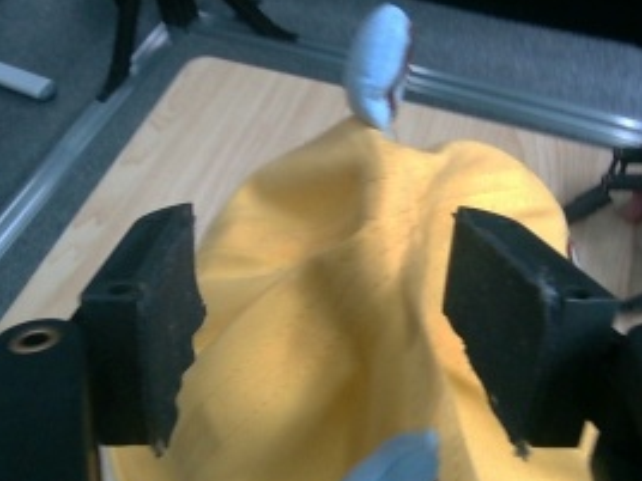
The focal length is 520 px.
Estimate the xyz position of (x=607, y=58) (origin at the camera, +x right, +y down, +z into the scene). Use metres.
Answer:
(0.761, -0.488, 1.444)

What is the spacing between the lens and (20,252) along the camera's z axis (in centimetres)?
116.0

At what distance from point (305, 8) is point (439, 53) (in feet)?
1.44

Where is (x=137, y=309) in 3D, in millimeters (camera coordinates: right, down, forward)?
(-26, 10, 73)

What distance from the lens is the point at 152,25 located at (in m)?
1.55

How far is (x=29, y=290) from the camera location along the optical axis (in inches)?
17.41

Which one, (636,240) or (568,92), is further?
(568,92)

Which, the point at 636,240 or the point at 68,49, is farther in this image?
the point at 68,49

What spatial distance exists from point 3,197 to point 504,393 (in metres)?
1.42

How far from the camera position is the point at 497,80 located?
1.42m

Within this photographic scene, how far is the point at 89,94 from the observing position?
1406 millimetres

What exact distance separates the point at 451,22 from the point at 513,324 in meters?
1.63

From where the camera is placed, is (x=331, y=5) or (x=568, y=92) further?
(x=331, y=5)

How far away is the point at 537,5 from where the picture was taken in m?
1.53

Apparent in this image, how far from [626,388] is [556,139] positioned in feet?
1.57

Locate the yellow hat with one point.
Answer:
[343,302]

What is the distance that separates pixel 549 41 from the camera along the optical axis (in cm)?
148.3

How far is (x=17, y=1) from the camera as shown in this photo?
1.64 m
